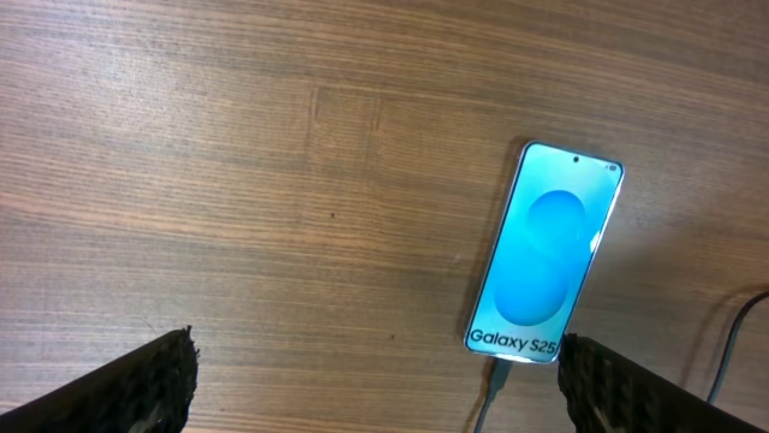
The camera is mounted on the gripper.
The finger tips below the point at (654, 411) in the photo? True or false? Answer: False.
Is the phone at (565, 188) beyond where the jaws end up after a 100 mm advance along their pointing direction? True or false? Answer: True.
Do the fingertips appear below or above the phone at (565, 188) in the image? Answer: Below.
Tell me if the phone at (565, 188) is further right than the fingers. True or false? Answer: True.
